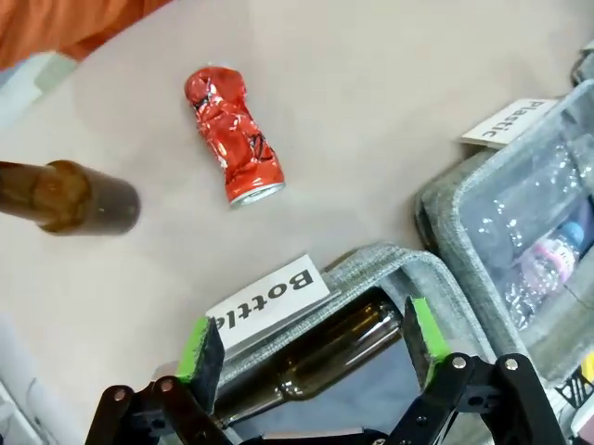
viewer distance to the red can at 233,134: 0.267 meters
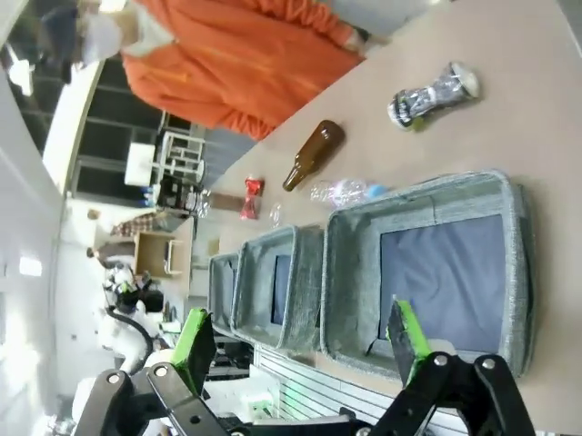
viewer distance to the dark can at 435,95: 0.386 meters
